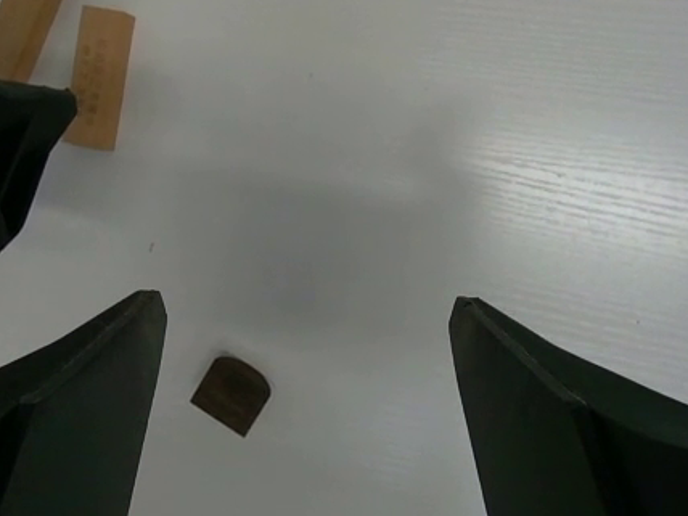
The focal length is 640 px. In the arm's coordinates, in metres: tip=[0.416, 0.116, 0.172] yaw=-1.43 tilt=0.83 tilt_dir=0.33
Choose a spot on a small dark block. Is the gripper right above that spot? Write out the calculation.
Small dark block: at (232, 394)
Going straight down, the gripper lands at: (378, 245)
Offset right in the picture ≈ -0.076 m
Offset up in the picture ≈ -0.079 m
Picture right, in the arm's axes = (cos(yaw), sin(yaw)) = (cos(-1.43), sin(-1.43)) = (0.140, -0.990)
Picture up, in the arm's axes = (-sin(yaw), cos(yaw)) = (0.990, 0.140)
Move = offset right * picture right + offset up * picture up = -0.076 * (0.140, -0.990) + (-0.079) * (0.990, 0.140) = (-0.089, 0.064) m
New position = tip + move = (0.416, 0.116) + (-0.089, 0.064) = (0.327, 0.180) m
Length of the move = sqrt((-0.089)^2 + 0.064^2) = 0.110 m
Lined up (within 0.02 m)? 0.110 >= 0.02, so no
